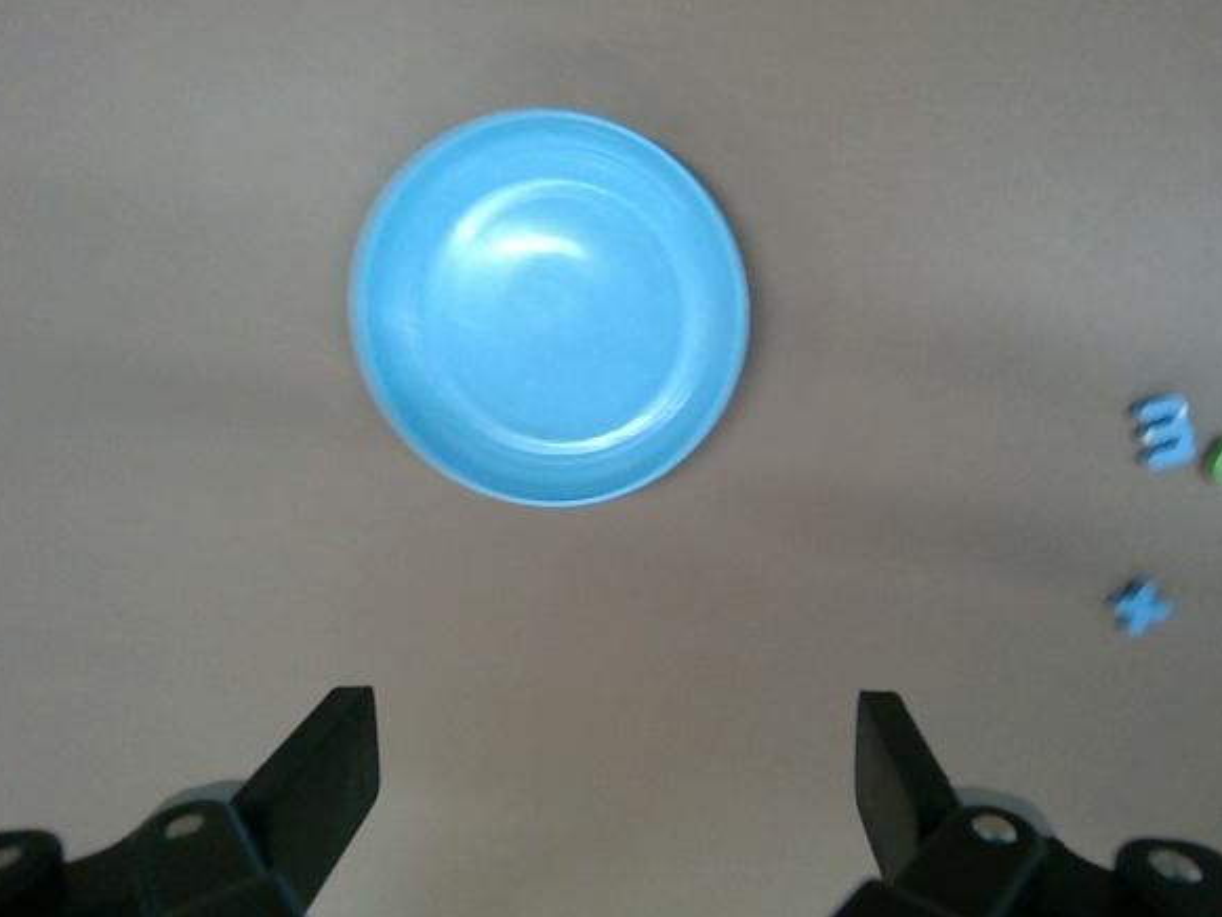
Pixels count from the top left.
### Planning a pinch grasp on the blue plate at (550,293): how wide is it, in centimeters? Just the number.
20.1

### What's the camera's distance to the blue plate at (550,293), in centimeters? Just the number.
42.9

